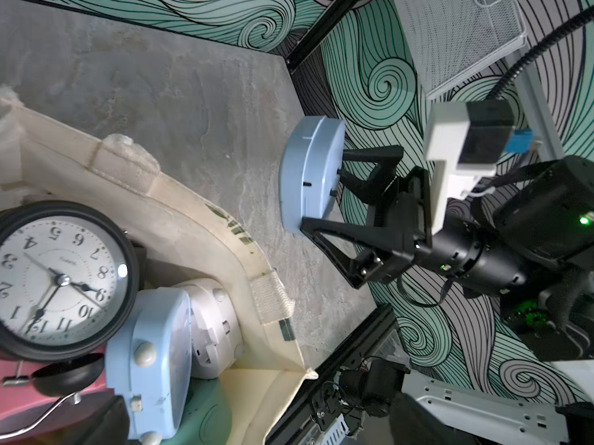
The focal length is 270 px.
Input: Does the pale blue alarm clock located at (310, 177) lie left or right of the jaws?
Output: Right.
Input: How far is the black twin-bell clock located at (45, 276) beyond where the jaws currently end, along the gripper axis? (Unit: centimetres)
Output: 6.2 cm.
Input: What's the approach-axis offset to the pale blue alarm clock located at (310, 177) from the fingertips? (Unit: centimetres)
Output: 16.3 cm.
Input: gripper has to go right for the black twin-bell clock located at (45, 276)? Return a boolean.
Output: False
